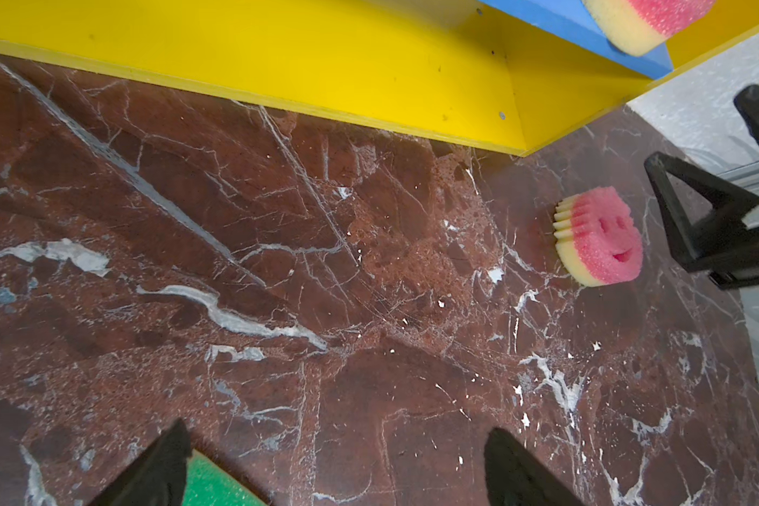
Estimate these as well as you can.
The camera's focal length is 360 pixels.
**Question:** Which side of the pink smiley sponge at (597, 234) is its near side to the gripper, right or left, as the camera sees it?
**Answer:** left

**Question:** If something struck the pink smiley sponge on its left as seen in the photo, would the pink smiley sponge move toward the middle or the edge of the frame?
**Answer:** the edge

